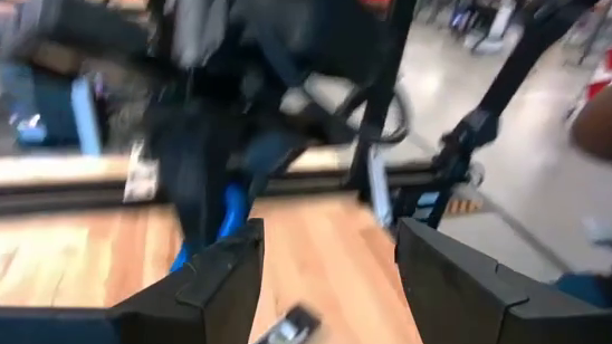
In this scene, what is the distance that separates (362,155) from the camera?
0.711 meters

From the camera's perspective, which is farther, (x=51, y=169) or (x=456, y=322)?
(x=51, y=169)

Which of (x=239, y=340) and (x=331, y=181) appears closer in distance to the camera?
(x=239, y=340)

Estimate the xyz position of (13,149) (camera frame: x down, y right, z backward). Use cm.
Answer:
(-13.6, -173.5, -210.6)

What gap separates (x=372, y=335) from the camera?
1.556ft

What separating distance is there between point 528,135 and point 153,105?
377.6 centimetres

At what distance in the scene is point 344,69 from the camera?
0.521 ft

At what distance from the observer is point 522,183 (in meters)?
2.516

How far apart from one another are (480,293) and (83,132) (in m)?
2.331

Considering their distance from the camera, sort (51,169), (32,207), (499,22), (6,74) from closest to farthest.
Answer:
(32,207) → (51,169) → (6,74) → (499,22)

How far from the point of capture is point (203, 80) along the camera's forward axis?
16.3cm

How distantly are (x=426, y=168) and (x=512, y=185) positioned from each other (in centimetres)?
197.7

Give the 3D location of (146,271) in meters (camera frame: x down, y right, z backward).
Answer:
(0.143, -0.228, -0.513)

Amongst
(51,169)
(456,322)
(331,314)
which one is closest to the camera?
(456,322)

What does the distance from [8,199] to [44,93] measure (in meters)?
1.806

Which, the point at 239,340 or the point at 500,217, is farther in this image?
the point at 500,217

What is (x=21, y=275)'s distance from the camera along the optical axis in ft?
1.575

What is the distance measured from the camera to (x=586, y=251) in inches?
76.82

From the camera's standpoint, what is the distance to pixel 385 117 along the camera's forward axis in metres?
0.660

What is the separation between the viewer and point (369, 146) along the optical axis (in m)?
0.699

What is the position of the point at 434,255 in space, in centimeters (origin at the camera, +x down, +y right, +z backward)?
(1.9, 2.9, -8.2)

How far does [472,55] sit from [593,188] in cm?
327.1

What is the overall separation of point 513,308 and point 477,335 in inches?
0.46
